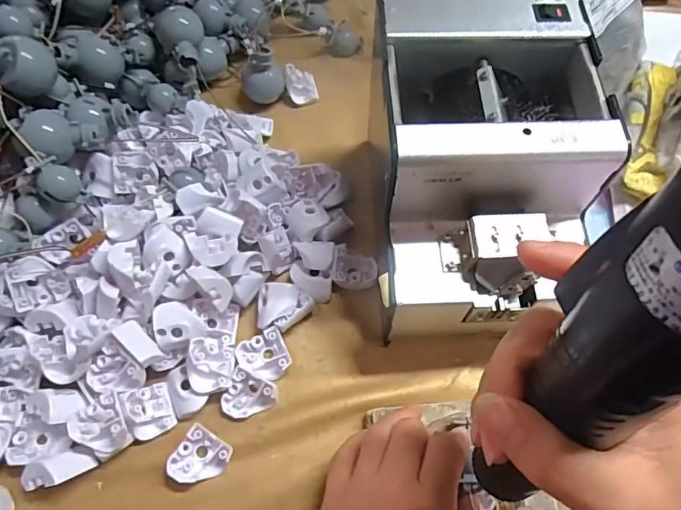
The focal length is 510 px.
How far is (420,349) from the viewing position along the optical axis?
356 mm

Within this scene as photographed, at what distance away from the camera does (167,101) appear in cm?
43.0

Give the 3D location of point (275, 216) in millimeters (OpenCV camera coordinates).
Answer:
(-49, -29, 395)

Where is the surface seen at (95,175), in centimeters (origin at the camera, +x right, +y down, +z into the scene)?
(-18.6, -6.0, 39.9)

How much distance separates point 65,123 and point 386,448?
305mm

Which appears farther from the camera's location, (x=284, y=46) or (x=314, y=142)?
(x=284, y=46)

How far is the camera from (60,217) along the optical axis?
370 millimetres

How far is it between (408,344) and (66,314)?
0.230 metres

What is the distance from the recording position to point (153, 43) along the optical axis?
444mm

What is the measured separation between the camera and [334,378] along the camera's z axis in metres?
0.352

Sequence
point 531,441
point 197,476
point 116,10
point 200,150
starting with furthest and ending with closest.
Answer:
point 116,10 > point 200,150 > point 197,476 > point 531,441

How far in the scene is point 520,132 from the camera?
265mm

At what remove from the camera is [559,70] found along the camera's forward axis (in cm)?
31.9

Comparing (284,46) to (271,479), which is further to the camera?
(284,46)

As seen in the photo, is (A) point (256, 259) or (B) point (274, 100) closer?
(A) point (256, 259)

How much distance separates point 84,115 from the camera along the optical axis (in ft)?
1.245

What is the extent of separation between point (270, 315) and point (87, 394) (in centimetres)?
12.4

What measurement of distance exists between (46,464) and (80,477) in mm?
30

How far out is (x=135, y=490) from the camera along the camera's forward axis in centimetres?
32.3

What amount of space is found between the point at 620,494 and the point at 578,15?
0.901 feet

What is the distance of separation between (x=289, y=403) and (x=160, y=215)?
0.161 meters

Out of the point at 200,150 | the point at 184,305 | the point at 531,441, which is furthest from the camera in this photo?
the point at 200,150

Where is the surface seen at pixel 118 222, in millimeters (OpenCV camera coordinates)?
(-149, -22, 353)
